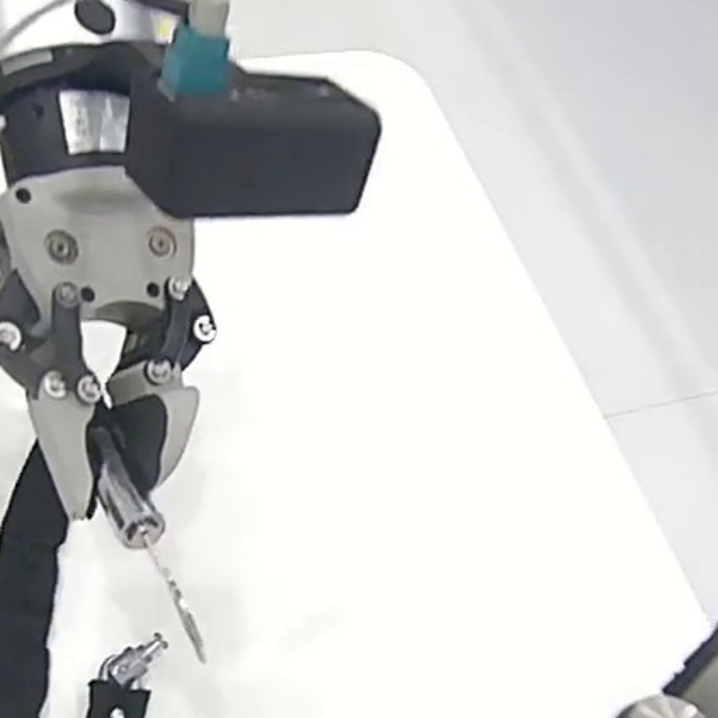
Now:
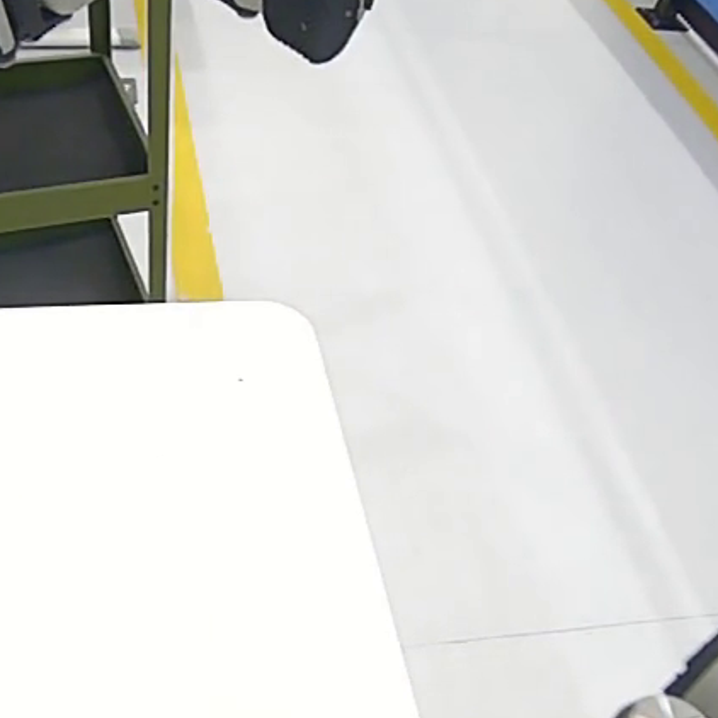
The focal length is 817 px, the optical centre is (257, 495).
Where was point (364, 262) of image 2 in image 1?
[336, 41]
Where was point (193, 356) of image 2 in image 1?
hidden
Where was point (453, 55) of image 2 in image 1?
out of view
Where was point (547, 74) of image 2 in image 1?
out of view
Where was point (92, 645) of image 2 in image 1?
[283, 464]
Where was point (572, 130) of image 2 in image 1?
out of view
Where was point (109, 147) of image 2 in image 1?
out of view
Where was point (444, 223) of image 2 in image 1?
out of view
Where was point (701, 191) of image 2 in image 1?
out of view
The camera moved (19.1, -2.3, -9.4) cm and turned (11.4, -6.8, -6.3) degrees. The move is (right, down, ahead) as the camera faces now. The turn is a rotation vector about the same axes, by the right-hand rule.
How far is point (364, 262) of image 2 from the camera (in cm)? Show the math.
In image 1: (336, 41)
Lens distortion: too large to triangulate
Depth ~ 175.3 cm
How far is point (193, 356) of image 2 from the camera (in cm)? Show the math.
In image 1: hidden, so can't triangulate
Depth ~ 75.1 cm
